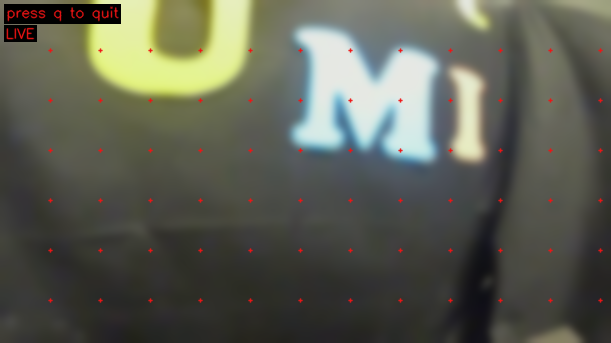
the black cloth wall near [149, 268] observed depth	58.2 cm
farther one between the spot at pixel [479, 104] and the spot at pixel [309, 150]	The spot at pixel [479, 104]
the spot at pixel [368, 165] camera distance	77.7 cm
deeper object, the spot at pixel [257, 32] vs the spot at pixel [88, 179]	The spot at pixel [257, 32]
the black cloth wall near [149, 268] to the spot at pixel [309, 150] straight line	40.0 cm
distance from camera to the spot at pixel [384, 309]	87.8 cm
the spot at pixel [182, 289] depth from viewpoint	61.9 cm
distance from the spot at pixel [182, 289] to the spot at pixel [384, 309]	54.2 cm
